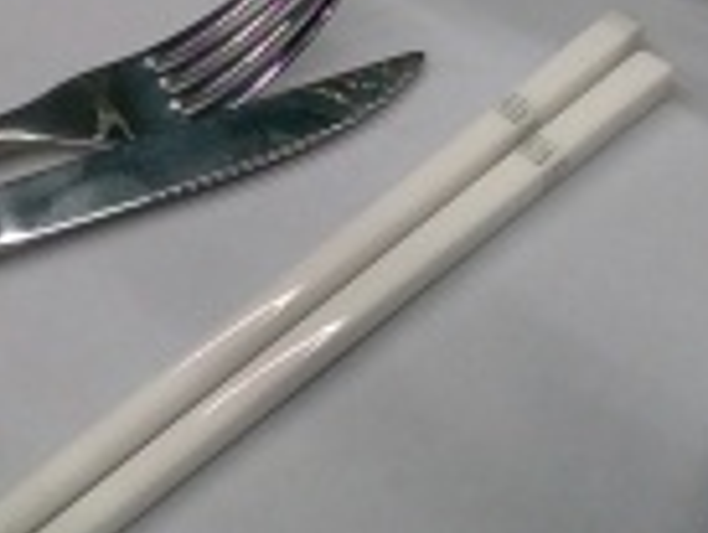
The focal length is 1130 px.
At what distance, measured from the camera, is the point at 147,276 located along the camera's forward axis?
6.90 inches

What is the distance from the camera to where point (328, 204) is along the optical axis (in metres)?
0.185

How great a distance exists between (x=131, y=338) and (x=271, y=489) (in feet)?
0.106

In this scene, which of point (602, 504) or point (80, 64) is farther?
point (80, 64)

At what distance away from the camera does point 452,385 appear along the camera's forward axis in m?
0.165

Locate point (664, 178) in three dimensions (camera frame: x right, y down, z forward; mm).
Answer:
(46, -14, 190)

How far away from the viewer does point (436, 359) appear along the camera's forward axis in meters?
0.167

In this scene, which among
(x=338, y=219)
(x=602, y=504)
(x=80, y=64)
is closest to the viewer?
(x=602, y=504)

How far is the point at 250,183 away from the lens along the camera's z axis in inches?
7.38

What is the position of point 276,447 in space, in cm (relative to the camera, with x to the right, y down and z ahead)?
(-1.1, 2.5, 15.7)

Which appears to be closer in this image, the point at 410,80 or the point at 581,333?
the point at 581,333

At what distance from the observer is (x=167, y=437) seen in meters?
0.157

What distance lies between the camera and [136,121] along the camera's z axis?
191 mm

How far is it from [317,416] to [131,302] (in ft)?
0.113

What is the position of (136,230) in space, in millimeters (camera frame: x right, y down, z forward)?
(-35, -6, 181)

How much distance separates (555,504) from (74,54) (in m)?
0.117

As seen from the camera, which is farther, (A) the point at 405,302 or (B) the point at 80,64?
(B) the point at 80,64

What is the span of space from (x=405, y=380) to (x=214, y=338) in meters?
0.028

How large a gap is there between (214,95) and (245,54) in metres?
0.012

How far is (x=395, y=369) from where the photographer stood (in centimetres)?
16.6

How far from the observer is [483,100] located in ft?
0.657

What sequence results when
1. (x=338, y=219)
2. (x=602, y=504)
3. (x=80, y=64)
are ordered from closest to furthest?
(x=602, y=504)
(x=338, y=219)
(x=80, y=64)
